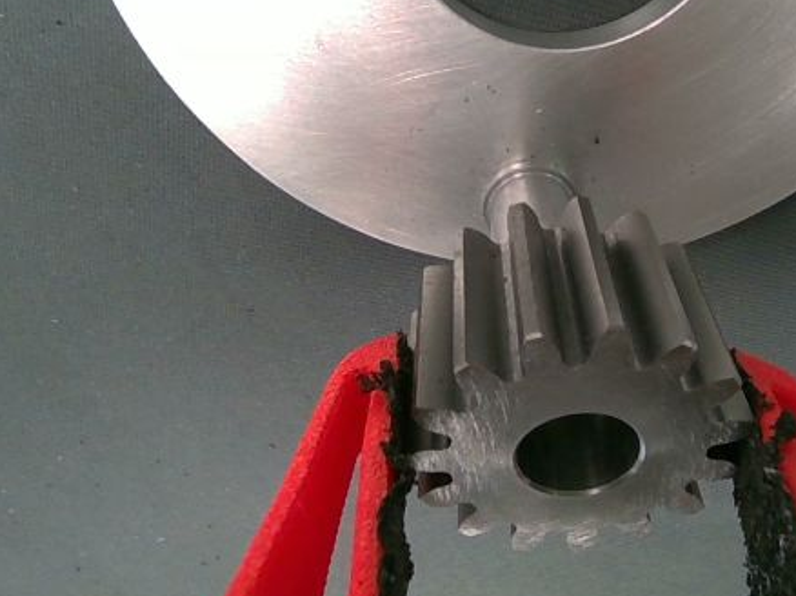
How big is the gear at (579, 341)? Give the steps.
Physical span ≈ 4.5 cm
Opposite edges: (575, 198), (585, 544)
Span in pixels = √((585 − 575)² + (544 − 198)²) = 346 px
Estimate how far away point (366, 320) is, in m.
0.146
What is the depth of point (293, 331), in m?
0.147
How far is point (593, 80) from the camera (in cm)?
11.6
